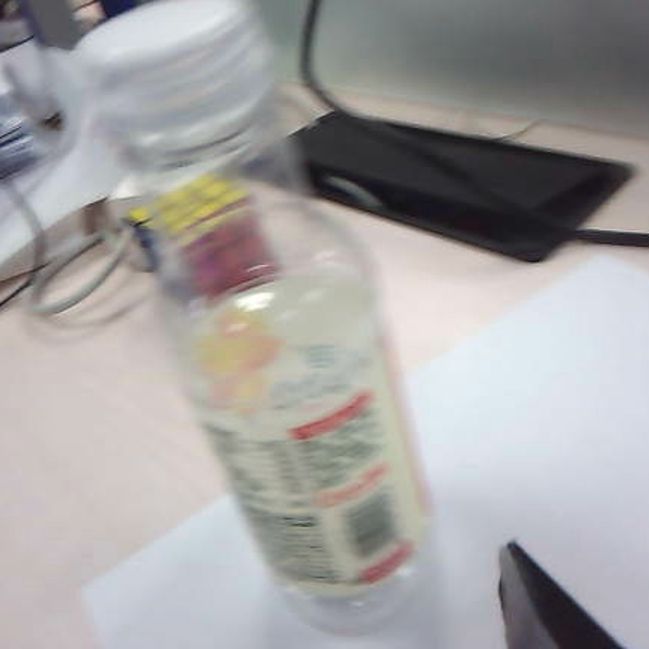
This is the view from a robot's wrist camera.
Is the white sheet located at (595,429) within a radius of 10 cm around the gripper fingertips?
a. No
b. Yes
a
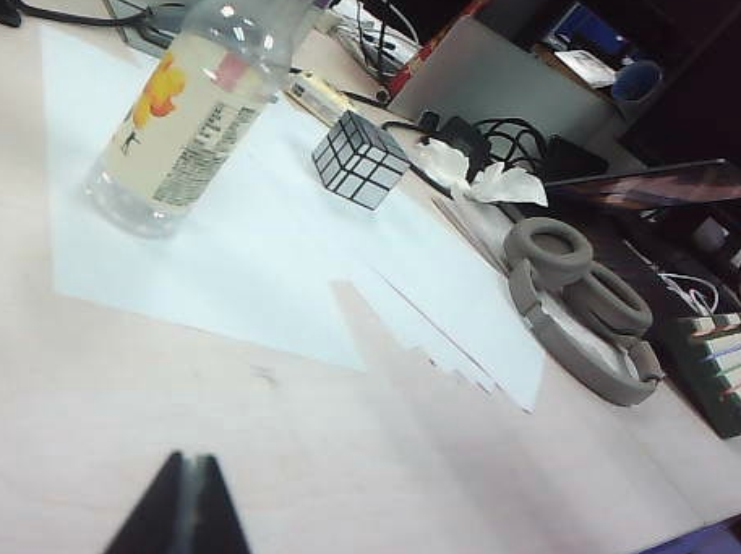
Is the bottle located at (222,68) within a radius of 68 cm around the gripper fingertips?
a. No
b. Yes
b
